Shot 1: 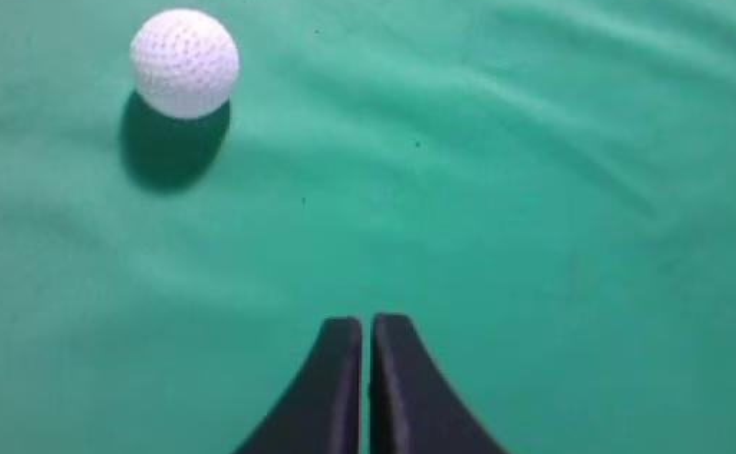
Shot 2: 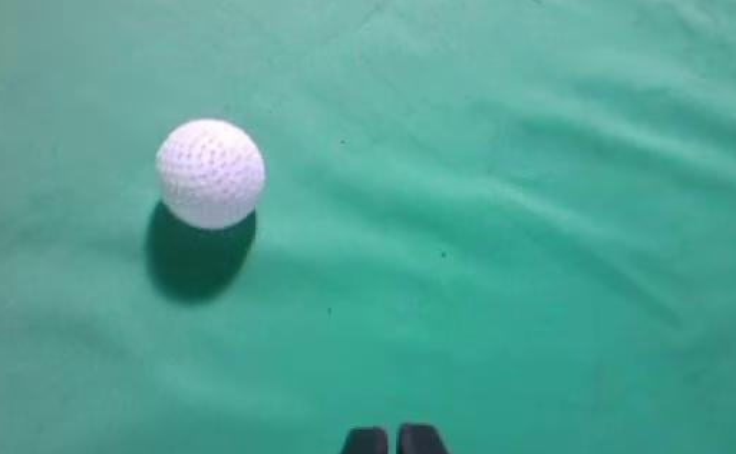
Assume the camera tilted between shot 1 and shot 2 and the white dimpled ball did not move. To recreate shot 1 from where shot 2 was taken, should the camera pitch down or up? down
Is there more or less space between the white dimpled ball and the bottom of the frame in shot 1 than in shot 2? more
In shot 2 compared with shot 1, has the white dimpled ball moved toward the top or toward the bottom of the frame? toward the bottom
